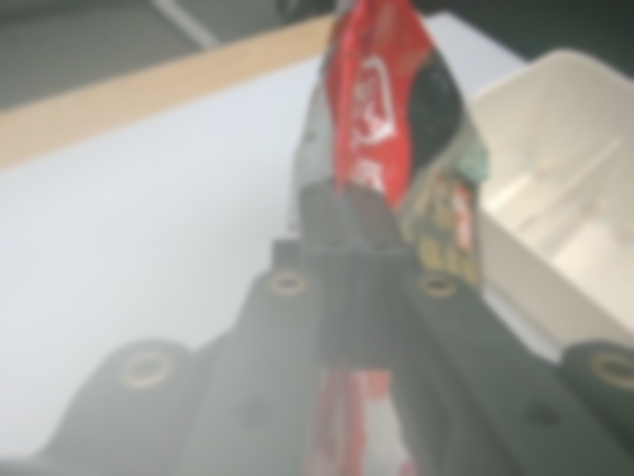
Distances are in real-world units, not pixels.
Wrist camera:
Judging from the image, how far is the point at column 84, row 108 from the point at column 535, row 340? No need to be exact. Around 35 centimetres.
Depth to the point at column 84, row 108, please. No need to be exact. Around 32 centimetres.
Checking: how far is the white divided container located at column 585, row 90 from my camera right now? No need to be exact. Around 30 centimetres.
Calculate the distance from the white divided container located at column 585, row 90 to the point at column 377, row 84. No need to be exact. Around 24 centimetres.
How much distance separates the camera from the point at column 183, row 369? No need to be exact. Around 6 centimetres.
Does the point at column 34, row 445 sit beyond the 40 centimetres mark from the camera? No.
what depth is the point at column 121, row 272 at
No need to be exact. Around 23 centimetres.
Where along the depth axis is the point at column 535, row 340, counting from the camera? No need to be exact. Around 26 centimetres.
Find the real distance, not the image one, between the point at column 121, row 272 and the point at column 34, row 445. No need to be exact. Around 9 centimetres.
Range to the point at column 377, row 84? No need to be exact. Around 13 centimetres.
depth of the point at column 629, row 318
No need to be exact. Around 28 centimetres.
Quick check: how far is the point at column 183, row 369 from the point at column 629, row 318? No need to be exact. Around 32 centimetres.
